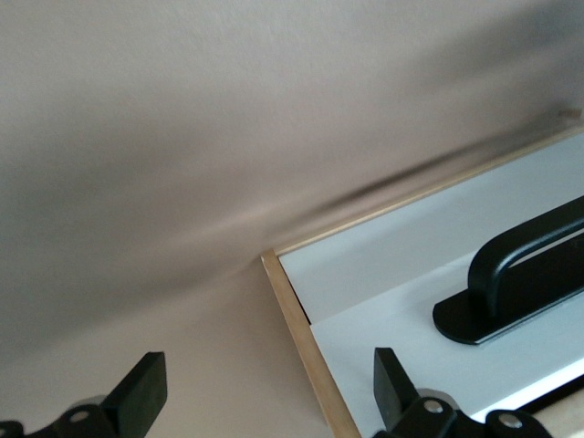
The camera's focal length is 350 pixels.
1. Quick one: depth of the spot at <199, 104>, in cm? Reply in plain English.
The z-distance from the camera to the spot at <199, 104> is 24.2 cm.
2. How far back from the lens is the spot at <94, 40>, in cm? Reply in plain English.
The camera sees the spot at <94, 40> at a depth of 21.1 cm.
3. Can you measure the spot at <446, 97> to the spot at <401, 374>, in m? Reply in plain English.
The straight-line distance between the spot at <446, 97> and the spot at <401, 374> is 0.248 m.
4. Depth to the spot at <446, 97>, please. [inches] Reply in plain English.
The distance between the lens and the spot at <446, 97> is 11.6 in.
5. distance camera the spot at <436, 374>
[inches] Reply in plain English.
The distance from the camera to the spot at <436, 374> is 6.8 in.
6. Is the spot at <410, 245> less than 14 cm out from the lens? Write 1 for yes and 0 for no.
0
